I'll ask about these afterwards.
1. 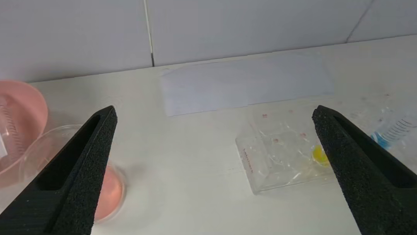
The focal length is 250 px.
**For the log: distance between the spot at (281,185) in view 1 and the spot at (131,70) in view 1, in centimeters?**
Approx. 31.6 centimeters.

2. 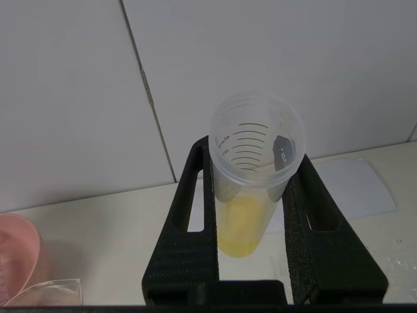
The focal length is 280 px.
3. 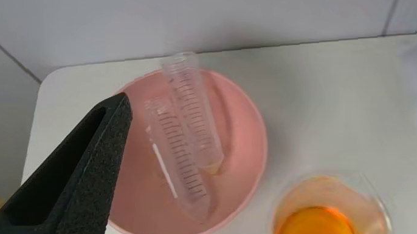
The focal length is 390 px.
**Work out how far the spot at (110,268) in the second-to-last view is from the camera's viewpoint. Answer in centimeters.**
Approx. 37.4 centimeters.

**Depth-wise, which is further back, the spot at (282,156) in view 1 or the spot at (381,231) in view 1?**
The spot at (282,156) in view 1.

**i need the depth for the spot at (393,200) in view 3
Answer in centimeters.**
Approx. 34.2 centimeters.

